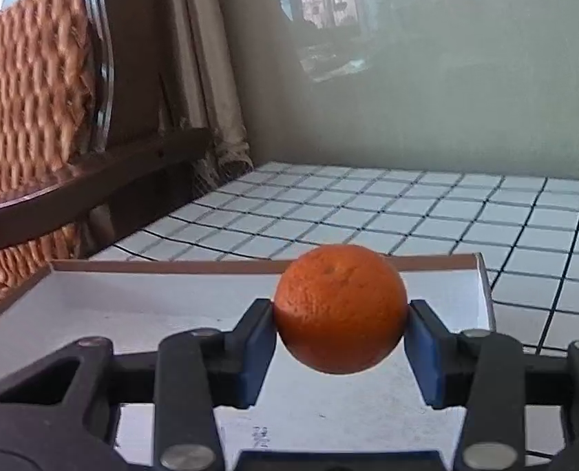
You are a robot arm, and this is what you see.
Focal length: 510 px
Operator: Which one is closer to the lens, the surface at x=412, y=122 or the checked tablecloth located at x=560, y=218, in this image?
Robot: The checked tablecloth located at x=560, y=218 is nearer the lens.
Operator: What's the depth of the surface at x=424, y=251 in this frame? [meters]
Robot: 0.401 meters or so.
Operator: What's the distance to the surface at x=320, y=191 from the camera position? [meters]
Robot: It's roughly 0.570 meters from the lens.
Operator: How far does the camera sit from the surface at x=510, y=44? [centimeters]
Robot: Approximately 48.2 centimeters.
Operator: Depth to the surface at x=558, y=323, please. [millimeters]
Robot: It's roughly 281 millimeters from the lens.
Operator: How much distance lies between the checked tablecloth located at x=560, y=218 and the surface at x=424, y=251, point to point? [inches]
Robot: About 5.0 inches.
